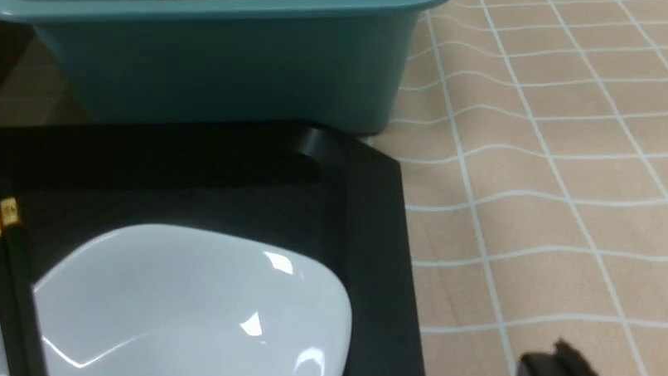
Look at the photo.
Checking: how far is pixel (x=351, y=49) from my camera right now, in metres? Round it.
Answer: About 0.37 metres from the camera.
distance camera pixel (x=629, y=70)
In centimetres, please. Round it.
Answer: About 47 centimetres from the camera.
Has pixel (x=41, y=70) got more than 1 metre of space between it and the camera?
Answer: No
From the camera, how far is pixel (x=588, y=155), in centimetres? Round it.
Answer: Its depth is about 40 centimetres.
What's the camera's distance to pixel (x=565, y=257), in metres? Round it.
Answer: The depth is 0.34 metres.
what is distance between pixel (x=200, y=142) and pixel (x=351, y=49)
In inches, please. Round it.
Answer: Somewhere around 4 inches.
